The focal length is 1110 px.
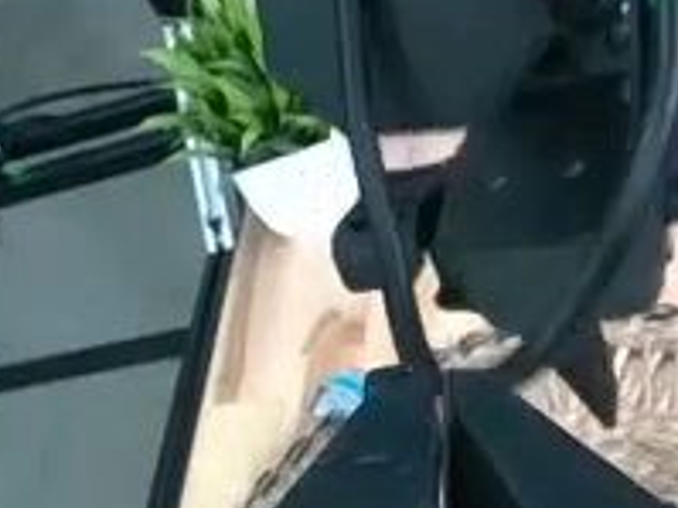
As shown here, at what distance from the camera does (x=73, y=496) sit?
176.2cm

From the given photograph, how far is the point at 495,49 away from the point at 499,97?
0.034 ft

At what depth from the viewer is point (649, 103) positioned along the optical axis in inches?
10.28

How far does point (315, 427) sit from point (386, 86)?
0.371m

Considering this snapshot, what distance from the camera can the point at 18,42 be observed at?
9.804ft

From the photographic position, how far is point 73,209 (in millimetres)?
2359

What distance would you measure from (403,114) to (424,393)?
13.9cm

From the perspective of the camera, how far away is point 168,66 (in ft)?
2.043

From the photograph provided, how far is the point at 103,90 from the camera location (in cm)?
87.6

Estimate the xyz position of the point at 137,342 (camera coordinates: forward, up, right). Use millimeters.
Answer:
(1962, -155, -353)

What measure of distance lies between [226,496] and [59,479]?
1.311 meters

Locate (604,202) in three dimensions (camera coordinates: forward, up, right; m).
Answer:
(0.255, 0.012, 0.061)

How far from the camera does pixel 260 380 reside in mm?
619

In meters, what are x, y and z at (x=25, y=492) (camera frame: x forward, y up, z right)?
(1.809, -0.386, -0.508)

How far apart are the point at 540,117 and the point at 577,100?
0.010 m

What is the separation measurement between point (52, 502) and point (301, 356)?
127.1 centimetres

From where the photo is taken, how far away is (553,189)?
26.6 centimetres

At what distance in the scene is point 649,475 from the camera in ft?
1.572
